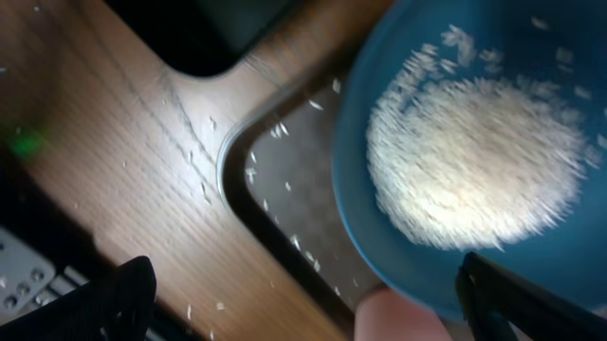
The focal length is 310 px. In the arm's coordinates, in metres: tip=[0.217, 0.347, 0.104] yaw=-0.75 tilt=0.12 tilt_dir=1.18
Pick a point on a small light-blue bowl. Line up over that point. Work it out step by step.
Small light-blue bowl: pixel (560, 259)
Spot straight below the gripper: (309, 168)
Gap right in the picture ≈ 0.158 m
Gap up in the picture ≈ -0.049 m
Picture right, in the arm's axes = (cos(yaw), sin(yaw)) = (cos(-0.75), sin(-0.75)) = (0.732, -0.682)
Picture up, in the arm's axes = (-sin(yaw), cos(yaw)) = (0.682, 0.732)
Move = gap right * picture right + gap up * picture up = 0.158 * (0.732, -0.682) + (-0.049) * (0.682, 0.732) = (0.082, -0.144) m
New position = tip + move = (0.217, 0.347) + (0.082, -0.144) = (0.299, 0.203) m
Length of the move = sqrt(0.082^2 + (-0.144)^2) = 0.166 m
Lined up before the move (within 0.02 m)? 0.166 >= 0.02, so no
